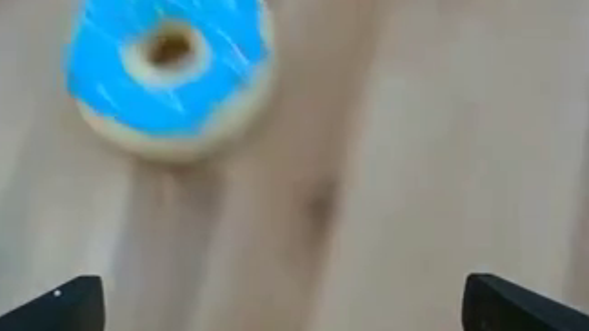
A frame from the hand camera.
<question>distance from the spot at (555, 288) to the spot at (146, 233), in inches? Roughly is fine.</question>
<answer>6 inches.</answer>
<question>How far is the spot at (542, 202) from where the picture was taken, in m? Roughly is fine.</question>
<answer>0.23 metres.</answer>
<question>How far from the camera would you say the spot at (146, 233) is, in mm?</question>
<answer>218 millimetres.</answer>
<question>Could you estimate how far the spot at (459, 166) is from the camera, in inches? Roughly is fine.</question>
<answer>9 inches.</answer>
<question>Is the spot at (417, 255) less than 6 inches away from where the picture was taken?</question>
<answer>No.</answer>
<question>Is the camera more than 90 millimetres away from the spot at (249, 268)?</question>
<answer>Yes.</answer>
